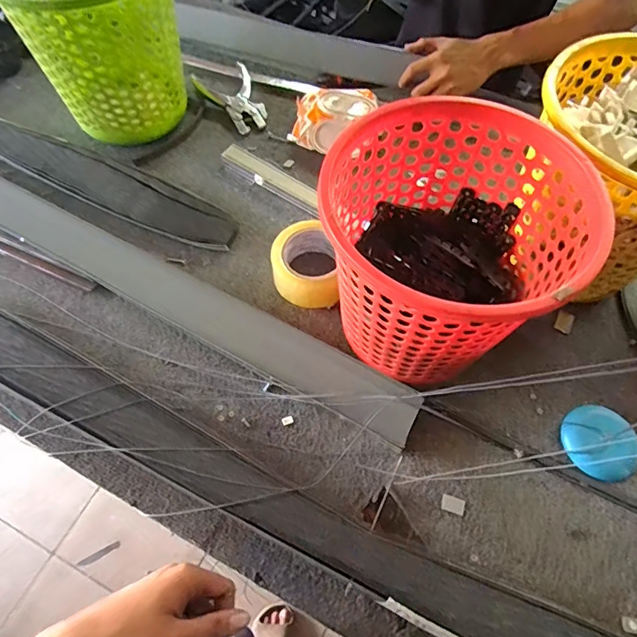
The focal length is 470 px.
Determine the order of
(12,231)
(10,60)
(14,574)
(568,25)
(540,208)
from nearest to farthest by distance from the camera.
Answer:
(540,208) < (12,231) < (568,25) < (10,60) < (14,574)

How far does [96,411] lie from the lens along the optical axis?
537mm

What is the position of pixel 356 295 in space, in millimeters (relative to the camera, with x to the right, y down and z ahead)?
(36, -22, 441)

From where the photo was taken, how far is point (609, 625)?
477 mm

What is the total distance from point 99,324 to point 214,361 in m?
0.17

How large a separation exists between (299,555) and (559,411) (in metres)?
0.35

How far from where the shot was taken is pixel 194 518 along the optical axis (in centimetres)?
50.6

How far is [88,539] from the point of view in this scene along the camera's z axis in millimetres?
1355

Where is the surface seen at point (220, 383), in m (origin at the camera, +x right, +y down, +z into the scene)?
(-0.121, 0.081, 0.583)

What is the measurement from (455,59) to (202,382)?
0.63 metres

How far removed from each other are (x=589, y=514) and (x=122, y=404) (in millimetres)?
544

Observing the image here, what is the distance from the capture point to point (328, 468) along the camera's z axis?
21.36 inches

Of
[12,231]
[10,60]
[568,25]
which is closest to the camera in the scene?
[12,231]

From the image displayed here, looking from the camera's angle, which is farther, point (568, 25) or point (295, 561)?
point (568, 25)

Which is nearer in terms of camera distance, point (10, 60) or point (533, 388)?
point (533, 388)

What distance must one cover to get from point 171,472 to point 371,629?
0.26 m

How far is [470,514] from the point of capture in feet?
1.72

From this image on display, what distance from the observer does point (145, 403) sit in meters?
0.54

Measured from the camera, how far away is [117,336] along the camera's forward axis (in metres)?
0.60

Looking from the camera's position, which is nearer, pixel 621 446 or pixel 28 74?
pixel 621 446

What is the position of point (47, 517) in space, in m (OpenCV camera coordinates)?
(-0.790, 0.579, 1.368)

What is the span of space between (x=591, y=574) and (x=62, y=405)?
0.60 m

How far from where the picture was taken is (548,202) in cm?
47.5
